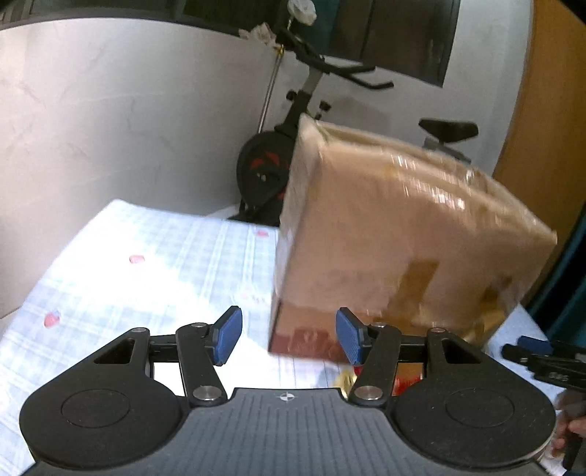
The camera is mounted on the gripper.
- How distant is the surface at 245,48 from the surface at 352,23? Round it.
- about 27 inches
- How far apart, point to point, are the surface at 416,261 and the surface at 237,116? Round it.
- about 55 inches
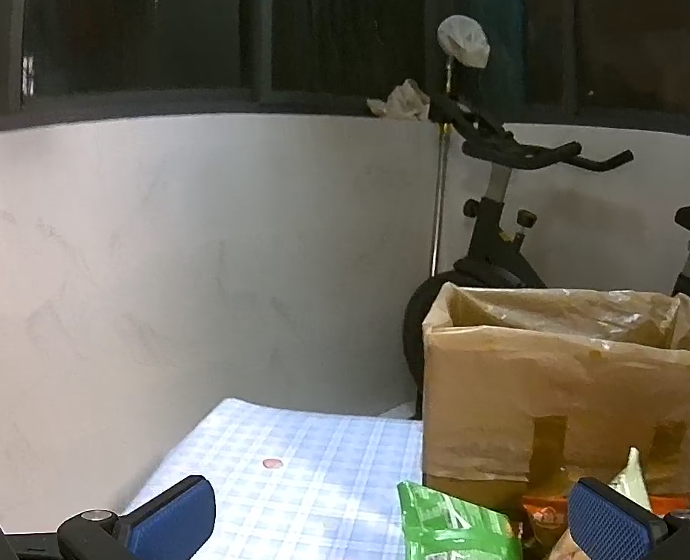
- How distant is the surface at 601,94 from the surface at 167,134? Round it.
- about 53 inches
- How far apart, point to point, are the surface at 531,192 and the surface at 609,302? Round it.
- about 48 inches
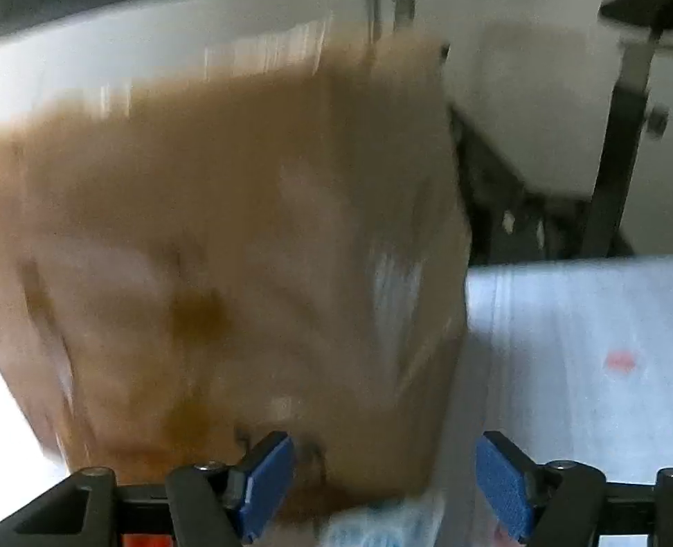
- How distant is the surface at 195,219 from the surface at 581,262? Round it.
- about 40 inches
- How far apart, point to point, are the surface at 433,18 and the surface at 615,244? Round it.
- about 35 inches
